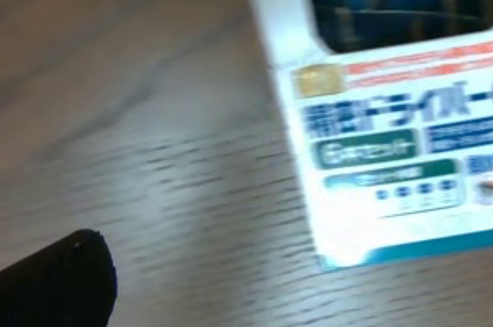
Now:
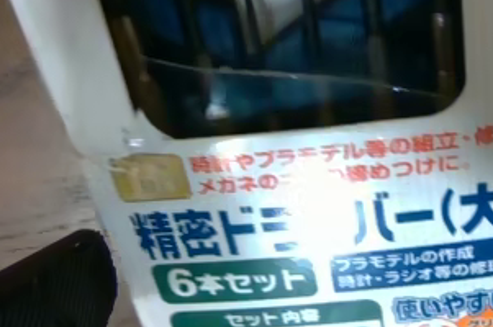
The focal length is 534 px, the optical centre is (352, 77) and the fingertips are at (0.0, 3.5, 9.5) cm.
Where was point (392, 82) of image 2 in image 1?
[459, 13]
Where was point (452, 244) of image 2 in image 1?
out of view
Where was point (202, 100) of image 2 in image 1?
[348, 31]
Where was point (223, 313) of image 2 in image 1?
[358, 174]
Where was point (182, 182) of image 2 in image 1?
[339, 82]
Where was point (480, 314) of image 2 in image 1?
out of view
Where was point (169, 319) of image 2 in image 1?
[322, 182]
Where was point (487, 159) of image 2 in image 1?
out of view
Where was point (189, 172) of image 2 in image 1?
[343, 75]
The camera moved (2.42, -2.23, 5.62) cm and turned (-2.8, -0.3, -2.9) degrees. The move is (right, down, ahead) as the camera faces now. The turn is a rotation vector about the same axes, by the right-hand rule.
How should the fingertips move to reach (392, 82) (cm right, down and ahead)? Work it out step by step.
In image 1: (459, 13)
Lens distortion: small
Without the rotation = (459, 13) rotated by (2.8, 0.3, 2.9) degrees = (466, -8)
Shift in y = -8 - 82 = -90 px
Pixels from centre = -8 - 77 = -85 px
Depth = (focal length * move down - pixels from centre * move ahead) / shift = (534 * (-2.23) - (-85) * 5.62) / (-90) = (-1190.82 - (-477.7)) / (-90) = -713.12 / (-90) = 7.9 cm
Right of the camera = (x - centre x) * depth / focal length = (392 - 352) * 7.9 / 534 = 0.6 cm
Down from the camera = (y - centre y) * depth / focal length = (82 - 77) * 7.9 / 534 = 0.1 cm
Offset = (right, down, depth) - fingertips = (0.6, 0.1, 7.9) - (0.0, 3.5, 9.5) = (0.6, -3.4, -1.6) cm
Between the fingers? no
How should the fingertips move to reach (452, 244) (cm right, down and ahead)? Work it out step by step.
In image 1: out of view, so can't triangulate
Estimated depth ≈ 8.7 cm
Right of the camera = (x - centre x) * depth / focal length = (452 - 352) * 8.7 / 534 = 1.6 cm
Down from the camera = (y - centre y) * depth / focal length = (244 - 77) * 8.7 / 534 = 2.7 cm
Offset = (right, down, depth) - fingertips = (1.6, 2.7, 8.7) - (0.0, 3.5, 9.5) = (1.6, -0.8, -0.8) cm
Between the fingers? maybe
